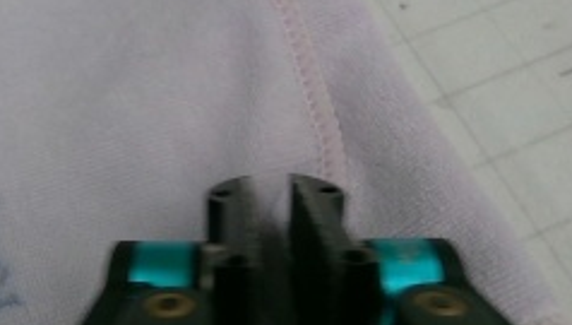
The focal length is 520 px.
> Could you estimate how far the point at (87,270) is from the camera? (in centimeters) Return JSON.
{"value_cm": 9.3}
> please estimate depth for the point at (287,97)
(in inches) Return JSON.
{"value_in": 4.6}
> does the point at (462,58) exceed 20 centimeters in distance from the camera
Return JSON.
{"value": false}
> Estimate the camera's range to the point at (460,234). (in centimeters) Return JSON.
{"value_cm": 9.9}
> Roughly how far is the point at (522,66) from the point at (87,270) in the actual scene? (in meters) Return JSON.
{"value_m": 0.118}
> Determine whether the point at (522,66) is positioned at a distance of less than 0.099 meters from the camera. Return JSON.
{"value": false}
